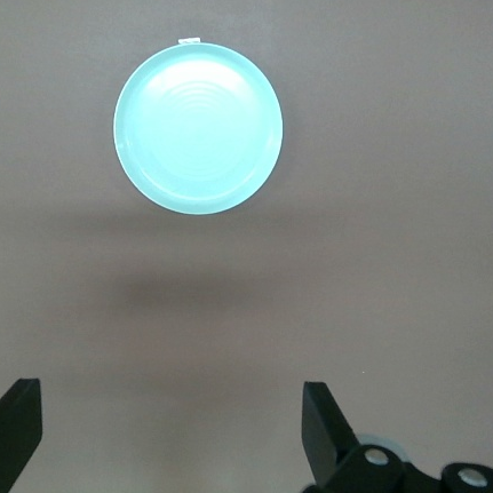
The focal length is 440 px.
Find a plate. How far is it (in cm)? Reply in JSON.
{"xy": [199, 114], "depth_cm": 49.5}
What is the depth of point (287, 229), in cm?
52.9
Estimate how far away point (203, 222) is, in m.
0.526
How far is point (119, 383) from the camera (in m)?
0.569
